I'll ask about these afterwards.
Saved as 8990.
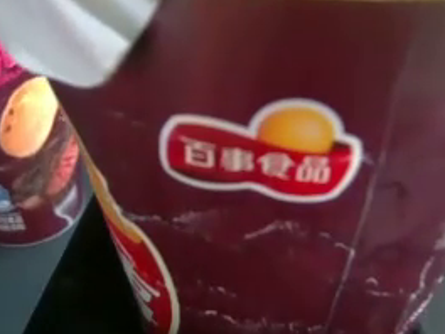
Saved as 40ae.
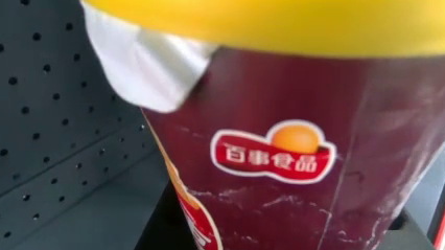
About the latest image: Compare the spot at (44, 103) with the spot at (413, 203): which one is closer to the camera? The spot at (44, 103).
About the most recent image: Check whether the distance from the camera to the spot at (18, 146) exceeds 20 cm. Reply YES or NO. YES.
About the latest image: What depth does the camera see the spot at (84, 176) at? About 32.4 cm.
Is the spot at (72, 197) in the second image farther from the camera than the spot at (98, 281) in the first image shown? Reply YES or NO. YES.
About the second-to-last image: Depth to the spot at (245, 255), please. About 5.6 cm.
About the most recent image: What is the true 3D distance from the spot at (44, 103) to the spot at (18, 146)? About 3.7 cm.
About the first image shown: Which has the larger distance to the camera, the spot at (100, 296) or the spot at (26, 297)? The spot at (26, 297).
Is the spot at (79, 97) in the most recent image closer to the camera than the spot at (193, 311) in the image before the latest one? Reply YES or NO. NO.
